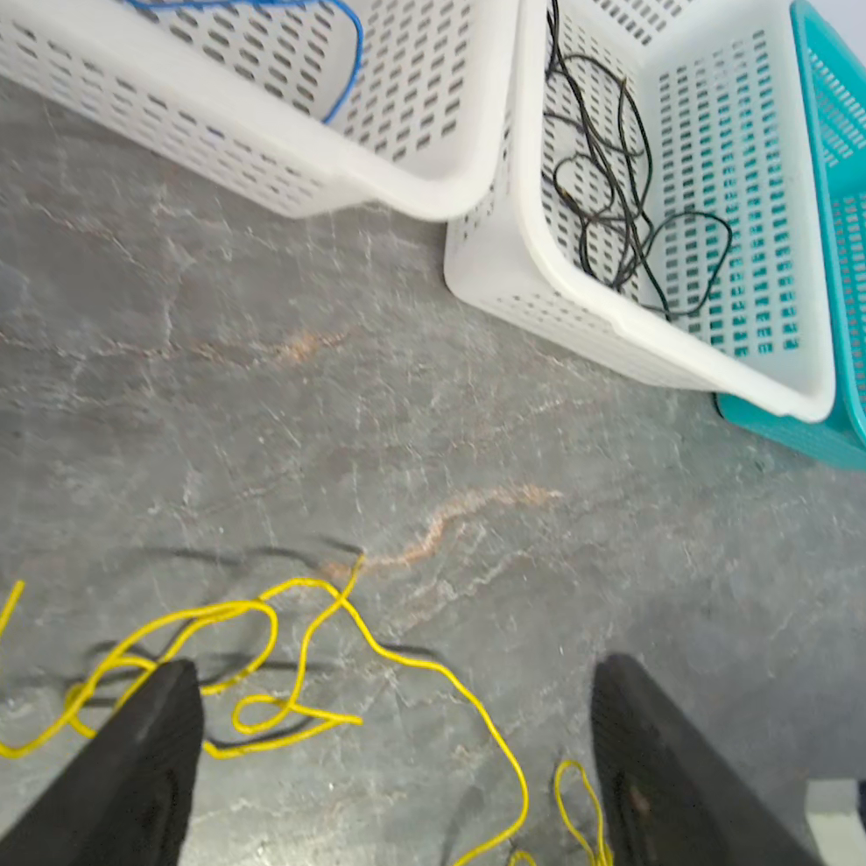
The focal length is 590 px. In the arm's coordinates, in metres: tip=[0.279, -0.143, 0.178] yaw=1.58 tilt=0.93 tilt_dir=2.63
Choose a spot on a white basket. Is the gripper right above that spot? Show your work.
White basket: pixel (220, 88)
Going straight down, the gripper lands at: (137, 619)
Error right in the image ~ -0.019 m, ignoring height (the point only appears right of the landing spot because of the viewpoint)
Error up in the image ~ 0.141 m
Image right, in the arm's axes = (cos(yaw), sin(yaw)) = (cos(1.58), sin(1.58)) = (-0.009, 1.000)
Image up, in the arm's axes = (-sin(yaw), cos(yaw)) = (-1.000, -0.009)
Move = error right * image right + error up * image up = -0.019 * (-0.009, 1.000) + 0.141 * (-1.000, -0.009) = (-0.141, -0.020) m
Target = tip + move = (0.279, -0.143) + (-0.141, -0.020) = (0.138, -0.163) m
Length of the move = sqrt((-0.141)**2 + (-0.020)**2) = 0.142 m
Lined up (within 0.02 m)? 0.142 >= 0.02, so no
